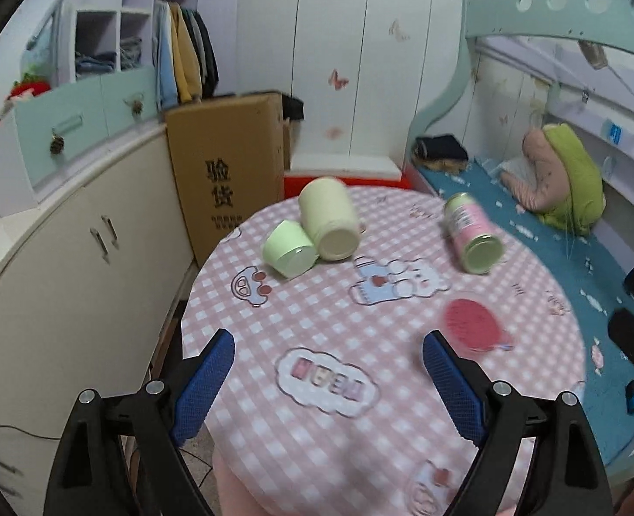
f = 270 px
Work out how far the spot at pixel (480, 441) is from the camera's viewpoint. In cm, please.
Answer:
5.2 centimetres
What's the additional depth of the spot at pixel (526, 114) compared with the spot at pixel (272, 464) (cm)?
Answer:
116.8 centimetres
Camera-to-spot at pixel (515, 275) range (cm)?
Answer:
34.0 centimetres
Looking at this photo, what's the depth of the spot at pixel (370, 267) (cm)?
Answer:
35.2 centimetres
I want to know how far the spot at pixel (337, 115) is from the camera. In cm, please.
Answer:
149.6 centimetres
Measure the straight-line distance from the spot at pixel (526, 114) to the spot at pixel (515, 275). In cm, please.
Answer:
194.8 centimetres
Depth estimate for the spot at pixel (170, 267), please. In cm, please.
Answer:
105.6 centimetres
